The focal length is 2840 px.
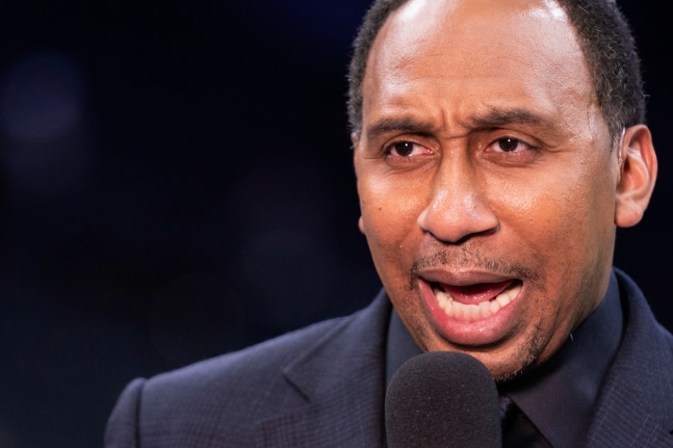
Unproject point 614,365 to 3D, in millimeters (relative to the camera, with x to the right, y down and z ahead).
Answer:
(375, 191, 3846)

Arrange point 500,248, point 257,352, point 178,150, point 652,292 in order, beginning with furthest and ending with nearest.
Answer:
point 178,150 > point 652,292 > point 257,352 > point 500,248

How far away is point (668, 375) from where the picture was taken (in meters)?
3.87

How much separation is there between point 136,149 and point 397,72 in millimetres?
19868

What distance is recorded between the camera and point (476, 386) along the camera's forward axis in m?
3.13

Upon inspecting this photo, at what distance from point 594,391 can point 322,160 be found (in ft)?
56.4

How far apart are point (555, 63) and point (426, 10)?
19cm

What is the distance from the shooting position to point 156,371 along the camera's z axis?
26051mm

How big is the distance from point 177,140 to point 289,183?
1288mm

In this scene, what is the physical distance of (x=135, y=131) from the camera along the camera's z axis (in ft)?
75.7

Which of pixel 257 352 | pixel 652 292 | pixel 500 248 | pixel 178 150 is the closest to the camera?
pixel 500 248

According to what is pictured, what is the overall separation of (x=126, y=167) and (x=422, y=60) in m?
20.4

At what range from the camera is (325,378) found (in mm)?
4049

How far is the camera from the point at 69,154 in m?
24.0

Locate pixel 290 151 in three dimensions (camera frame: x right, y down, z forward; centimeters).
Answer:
(-34, -55, 2129)

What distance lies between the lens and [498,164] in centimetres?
357

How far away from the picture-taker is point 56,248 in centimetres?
2528

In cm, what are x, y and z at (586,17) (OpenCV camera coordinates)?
(33, -27, 380)

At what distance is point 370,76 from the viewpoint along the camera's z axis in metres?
3.85

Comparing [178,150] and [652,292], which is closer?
[652,292]

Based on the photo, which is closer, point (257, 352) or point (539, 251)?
point (539, 251)

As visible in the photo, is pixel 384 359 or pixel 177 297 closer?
pixel 384 359

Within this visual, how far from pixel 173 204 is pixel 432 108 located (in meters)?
20.2
